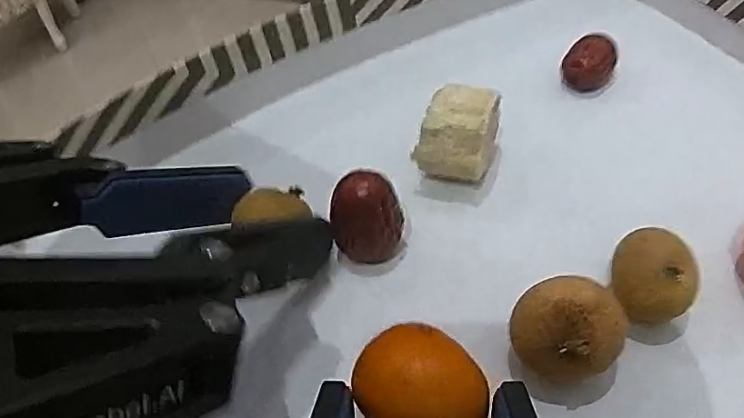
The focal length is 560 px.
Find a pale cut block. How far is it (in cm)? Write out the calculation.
Position in the image: (457, 133)
Opposite edges: (449, 182), (466, 85)
Span in pixels = √((466 - 449)² + (182 - 85)²) = 98 px
Physical span ≈ 3.1 cm
Depth = focal length · physical span / span in pixels = 560 · 3.1 / 98 = 17.7 cm
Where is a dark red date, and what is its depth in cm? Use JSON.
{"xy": [368, 216], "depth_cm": 15.0}
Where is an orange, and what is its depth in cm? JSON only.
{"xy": [420, 389], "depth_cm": 10.7}
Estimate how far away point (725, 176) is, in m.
0.17
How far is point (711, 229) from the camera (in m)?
0.16
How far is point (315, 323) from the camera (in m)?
0.16
